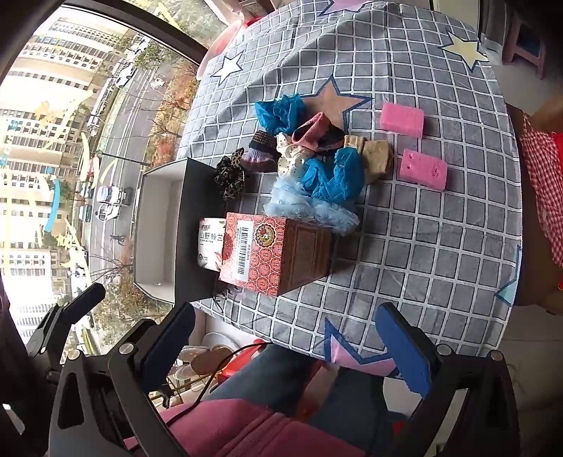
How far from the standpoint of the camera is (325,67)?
1.090ft

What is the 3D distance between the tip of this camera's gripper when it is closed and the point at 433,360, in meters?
0.090

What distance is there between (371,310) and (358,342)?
0.055m

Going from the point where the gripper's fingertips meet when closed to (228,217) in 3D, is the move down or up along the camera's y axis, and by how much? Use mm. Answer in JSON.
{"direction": "up", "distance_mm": 62}

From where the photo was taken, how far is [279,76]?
36.6 cm

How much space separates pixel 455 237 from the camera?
0.235m

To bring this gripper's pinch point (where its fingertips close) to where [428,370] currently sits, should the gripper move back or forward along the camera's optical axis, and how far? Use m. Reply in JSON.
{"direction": "back", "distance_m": 0.072}

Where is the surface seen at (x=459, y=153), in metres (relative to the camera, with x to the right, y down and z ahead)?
(0.264, -0.131, 0.228)

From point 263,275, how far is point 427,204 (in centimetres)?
24.5

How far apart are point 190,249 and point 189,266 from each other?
3.3 cm

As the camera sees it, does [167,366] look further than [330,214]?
No

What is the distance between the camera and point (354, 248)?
30.9 cm

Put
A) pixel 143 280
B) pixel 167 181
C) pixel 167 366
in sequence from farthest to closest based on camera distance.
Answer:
pixel 167 181
pixel 143 280
pixel 167 366

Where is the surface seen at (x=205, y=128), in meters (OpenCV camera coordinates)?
(-0.191, -0.274, 0.455)

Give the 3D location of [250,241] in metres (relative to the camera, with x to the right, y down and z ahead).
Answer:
(-0.033, 0.001, 0.215)

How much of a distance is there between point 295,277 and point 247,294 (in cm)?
19.3

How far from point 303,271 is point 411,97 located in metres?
0.336

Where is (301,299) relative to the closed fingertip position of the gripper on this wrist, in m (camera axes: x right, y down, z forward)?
(0.028, 0.059, 0.211)

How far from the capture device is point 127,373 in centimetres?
5.0

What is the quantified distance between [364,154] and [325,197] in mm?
87

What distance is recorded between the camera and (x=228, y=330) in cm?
114.3

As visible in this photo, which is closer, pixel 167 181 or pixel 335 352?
pixel 335 352

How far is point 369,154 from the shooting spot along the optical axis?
270 millimetres

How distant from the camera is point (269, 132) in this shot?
0.352 meters

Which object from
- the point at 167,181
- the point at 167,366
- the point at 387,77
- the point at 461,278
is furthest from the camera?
the point at 167,181

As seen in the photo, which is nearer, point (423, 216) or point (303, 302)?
point (423, 216)

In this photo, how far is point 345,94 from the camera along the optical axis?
0.316 metres
